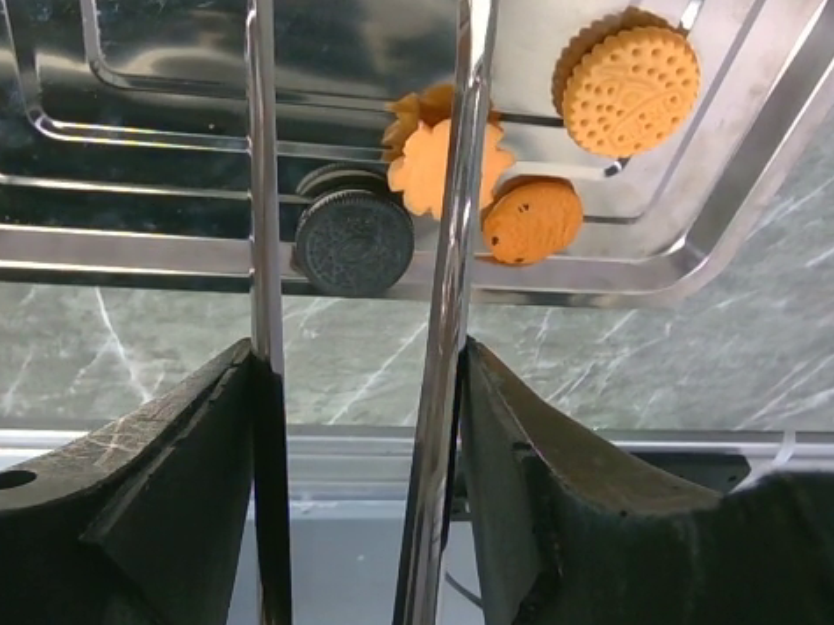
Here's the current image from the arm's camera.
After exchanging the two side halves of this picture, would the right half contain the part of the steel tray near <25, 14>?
Yes
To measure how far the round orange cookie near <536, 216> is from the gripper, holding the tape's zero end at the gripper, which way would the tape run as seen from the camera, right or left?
Right
